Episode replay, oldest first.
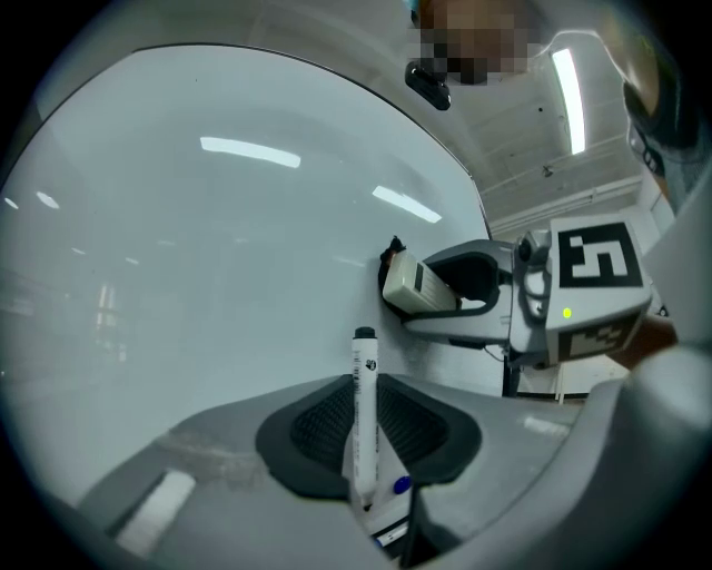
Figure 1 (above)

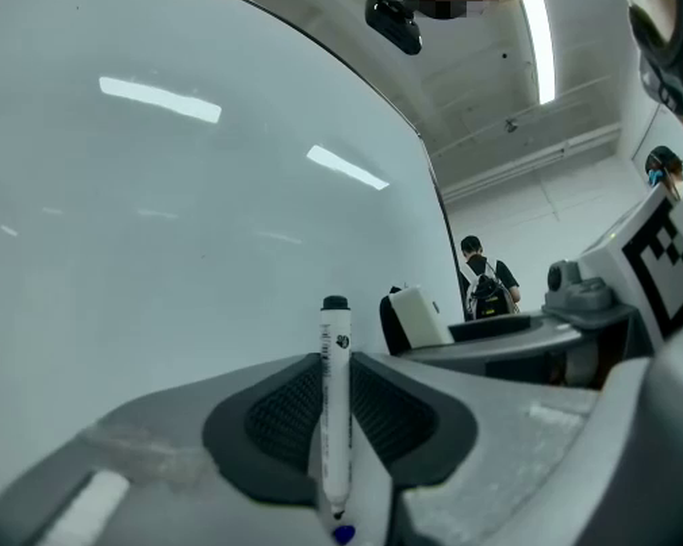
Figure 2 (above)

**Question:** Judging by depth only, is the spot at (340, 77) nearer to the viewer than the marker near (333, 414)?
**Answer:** No.

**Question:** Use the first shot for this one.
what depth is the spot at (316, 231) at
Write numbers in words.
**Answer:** Five inches.

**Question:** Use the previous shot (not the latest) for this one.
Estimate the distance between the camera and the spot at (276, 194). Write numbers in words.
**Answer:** Five inches.

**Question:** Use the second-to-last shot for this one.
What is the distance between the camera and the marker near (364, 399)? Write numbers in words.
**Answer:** Four inches.

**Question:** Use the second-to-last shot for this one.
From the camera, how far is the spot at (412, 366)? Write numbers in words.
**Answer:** Seven inches.

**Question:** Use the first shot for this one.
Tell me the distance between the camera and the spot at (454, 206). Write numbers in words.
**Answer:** Twelve inches.

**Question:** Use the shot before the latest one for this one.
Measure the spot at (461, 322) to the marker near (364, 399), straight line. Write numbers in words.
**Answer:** Four inches.

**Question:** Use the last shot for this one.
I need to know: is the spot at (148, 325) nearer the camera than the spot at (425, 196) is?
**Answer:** Yes.

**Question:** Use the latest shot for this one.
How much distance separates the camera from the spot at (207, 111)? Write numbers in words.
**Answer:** Five inches.

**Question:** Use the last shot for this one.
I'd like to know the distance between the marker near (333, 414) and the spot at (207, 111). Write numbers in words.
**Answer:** Ten inches.

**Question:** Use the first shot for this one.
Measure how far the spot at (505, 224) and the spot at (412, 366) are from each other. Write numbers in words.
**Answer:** One hundred thirty-four inches.

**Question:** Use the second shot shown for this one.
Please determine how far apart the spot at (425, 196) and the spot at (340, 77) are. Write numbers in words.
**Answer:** Twelve inches.

